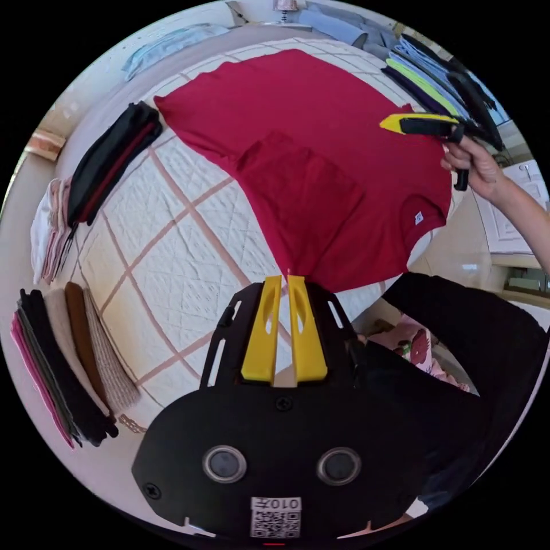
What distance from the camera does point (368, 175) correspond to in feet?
0.76

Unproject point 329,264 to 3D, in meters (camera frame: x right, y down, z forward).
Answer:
(0.083, -0.024, 0.247)

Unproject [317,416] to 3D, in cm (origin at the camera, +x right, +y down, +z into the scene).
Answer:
(1.4, 4.6, 4.2)

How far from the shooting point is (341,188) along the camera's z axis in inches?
9.22

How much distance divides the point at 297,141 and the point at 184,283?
0.32 m

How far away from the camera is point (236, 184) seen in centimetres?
24.1

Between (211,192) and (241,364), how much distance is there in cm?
27.8

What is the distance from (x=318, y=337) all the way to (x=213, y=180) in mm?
296

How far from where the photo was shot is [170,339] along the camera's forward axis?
0.26 m

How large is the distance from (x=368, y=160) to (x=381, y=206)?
0.317ft

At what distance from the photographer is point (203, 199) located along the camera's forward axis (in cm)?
24.3

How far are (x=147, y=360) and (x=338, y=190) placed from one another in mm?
524

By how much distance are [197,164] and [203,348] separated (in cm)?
34.9

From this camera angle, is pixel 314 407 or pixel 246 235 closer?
pixel 314 407

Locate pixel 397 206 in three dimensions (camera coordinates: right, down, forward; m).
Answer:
(0.232, -0.141, 0.238)

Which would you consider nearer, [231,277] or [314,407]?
[314,407]

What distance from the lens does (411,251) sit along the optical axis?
0.836 feet

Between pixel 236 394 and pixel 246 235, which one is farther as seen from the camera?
pixel 246 235

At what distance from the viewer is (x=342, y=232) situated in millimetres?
243

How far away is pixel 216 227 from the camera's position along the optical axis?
0.807 ft

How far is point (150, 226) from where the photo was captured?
24.8 cm
